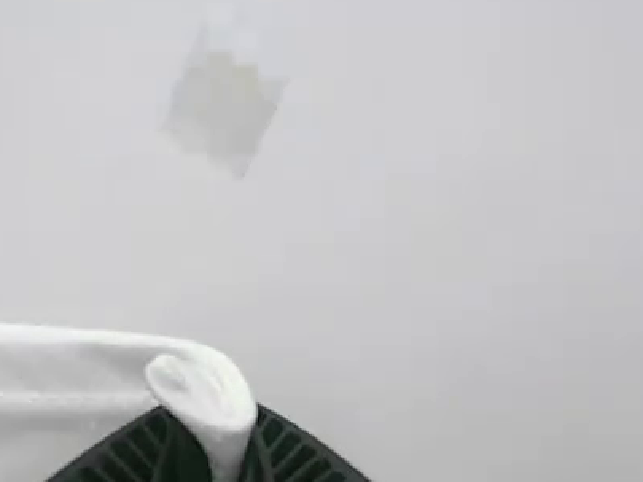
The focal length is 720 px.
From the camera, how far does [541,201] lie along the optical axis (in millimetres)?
474

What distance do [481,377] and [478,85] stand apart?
0.196 m

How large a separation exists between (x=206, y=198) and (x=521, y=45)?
21.5cm

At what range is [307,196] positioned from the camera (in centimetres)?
46.6

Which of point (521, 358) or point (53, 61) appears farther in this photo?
point (521, 358)

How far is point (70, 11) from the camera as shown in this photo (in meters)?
0.432

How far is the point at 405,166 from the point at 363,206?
0.118 feet

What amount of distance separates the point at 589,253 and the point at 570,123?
86mm

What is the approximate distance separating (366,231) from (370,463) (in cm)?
17.2

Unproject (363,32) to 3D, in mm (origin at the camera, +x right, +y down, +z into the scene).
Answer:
(25, -126, 447)

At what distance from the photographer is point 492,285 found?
0.486 meters

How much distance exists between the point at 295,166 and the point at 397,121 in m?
0.069

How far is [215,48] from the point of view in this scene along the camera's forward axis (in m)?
0.445

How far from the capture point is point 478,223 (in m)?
0.476

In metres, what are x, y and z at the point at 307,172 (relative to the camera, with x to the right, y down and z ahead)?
(-0.009, -0.044, 0.464)

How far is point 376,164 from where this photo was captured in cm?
46.5

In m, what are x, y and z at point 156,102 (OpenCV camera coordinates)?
(-0.103, -0.086, 0.448)

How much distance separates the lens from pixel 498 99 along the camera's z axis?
18.08 inches

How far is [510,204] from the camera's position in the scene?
0.474 metres
